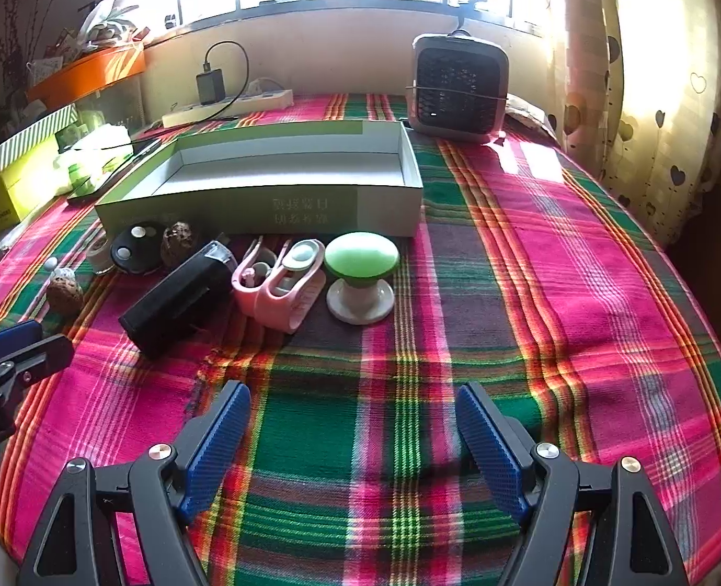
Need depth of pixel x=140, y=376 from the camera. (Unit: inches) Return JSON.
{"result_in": 4.9}

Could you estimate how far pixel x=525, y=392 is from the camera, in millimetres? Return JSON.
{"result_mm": 125}

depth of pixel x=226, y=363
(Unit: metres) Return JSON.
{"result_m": 0.131}

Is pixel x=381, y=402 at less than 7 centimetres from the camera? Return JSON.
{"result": false}

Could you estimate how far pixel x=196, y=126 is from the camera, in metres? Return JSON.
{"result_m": 0.447}

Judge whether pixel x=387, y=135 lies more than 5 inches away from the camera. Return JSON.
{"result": true}

